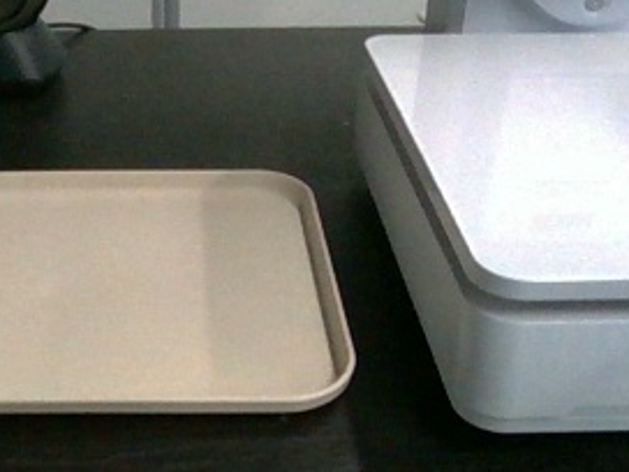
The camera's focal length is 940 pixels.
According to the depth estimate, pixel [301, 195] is twenty-three inches from the camera.
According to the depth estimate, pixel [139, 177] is twenty-three inches from the camera.
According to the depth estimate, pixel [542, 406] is fifteen inches from the camera.
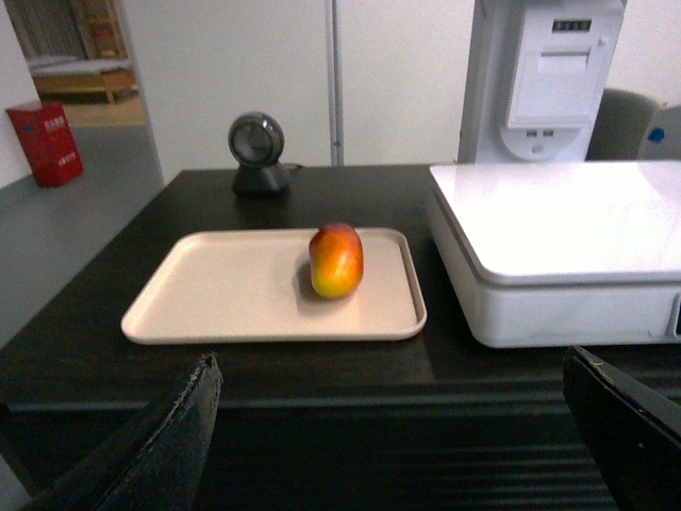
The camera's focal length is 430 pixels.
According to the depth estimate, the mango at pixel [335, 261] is seventeen inches from the camera.
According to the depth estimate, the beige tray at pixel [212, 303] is eighteen inches from the camera.
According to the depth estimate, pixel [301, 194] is twenty-nine inches from the camera.
